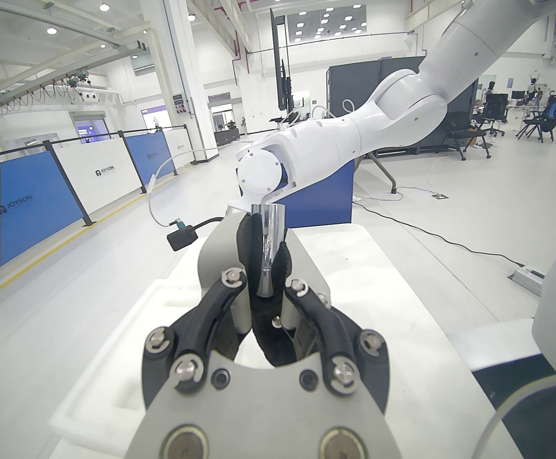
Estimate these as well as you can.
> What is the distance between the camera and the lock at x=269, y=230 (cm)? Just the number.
11.0
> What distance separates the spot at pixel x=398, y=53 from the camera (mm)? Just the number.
5653
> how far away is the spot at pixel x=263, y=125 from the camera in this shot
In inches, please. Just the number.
293.8
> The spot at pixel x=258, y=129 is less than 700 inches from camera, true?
yes
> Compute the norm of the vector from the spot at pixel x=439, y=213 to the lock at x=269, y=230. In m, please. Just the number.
2.393
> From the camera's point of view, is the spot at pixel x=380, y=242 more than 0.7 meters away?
yes
